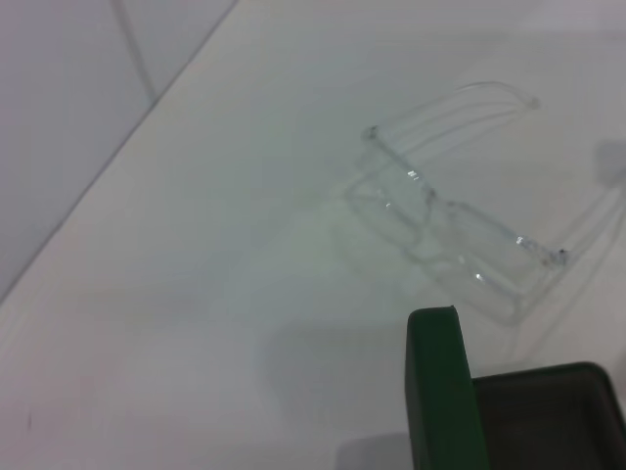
### the spot at pixel (377, 336) further from lens than the spot at pixel (387, 136)
Yes or no?
no

### What's the distance to the spot at pixel (426, 132) from the camera position in cm?
44.0 cm

### Let me check the distance from the spot at pixel (317, 326) to the spot at pixel (259, 66). Use cm.
28.9 cm

### How far away does the spot at pixel (259, 66) sit from the point where this was shot in cm?
53.9 cm

### What is the distance between the camera and the spot at pixel (400, 313) in cm?
33.8 cm

### Estimate depth: the spot at pixel (317, 326). Use cm.
34.1 cm

